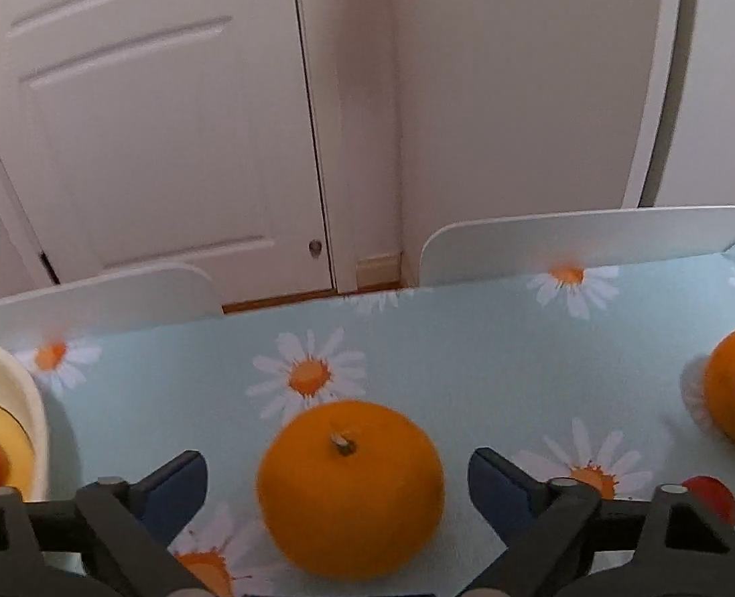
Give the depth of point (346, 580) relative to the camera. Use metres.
0.152 m

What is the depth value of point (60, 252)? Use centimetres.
113.7 cm

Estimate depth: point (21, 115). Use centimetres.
87.7 cm

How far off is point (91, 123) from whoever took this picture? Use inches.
37.1 in

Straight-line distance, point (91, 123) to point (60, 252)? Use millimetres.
386 mm

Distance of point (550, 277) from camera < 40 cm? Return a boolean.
true

